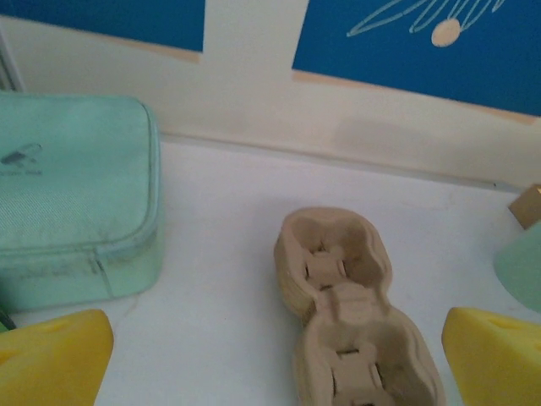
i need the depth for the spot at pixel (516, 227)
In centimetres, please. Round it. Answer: About 54 centimetres from the camera.
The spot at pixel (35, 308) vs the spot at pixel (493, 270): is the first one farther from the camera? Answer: No
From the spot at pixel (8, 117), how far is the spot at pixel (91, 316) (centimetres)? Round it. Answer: ~37 centimetres
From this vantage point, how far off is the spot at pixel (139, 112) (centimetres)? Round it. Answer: Close to 40 centimetres.
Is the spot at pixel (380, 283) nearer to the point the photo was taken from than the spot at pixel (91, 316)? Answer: No
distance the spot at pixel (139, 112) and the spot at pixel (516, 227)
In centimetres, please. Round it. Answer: 60 centimetres
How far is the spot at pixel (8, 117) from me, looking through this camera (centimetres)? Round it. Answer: It's 35 centimetres away.
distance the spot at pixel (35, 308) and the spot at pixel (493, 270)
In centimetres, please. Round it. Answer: Roughly 56 centimetres.
